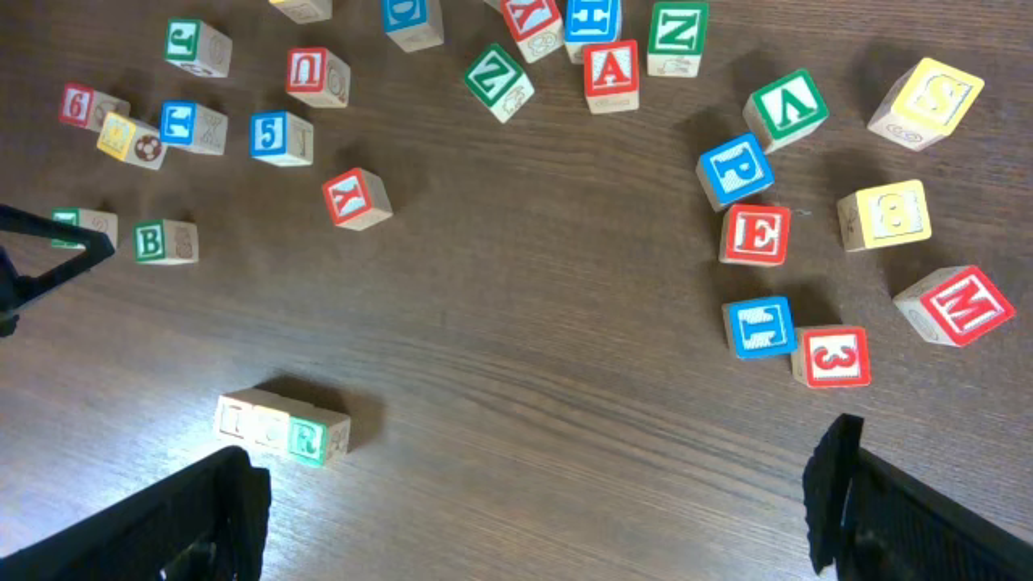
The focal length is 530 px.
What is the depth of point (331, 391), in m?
0.381
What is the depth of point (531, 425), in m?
0.343
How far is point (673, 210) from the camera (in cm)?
32.0
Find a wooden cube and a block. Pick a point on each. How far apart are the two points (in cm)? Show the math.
Wooden cube: at (883, 215), depth ≈ 26.6 cm
Block: at (956, 307), depth ≈ 25.7 cm
Difference across the image ≈ 5.6 cm
Depth difference = 26.6 − 25.7 = 0.9 cm
Distance = √(difference across the image² + depth difference²) = √(5.6² + 0.9²) = 5.7 cm
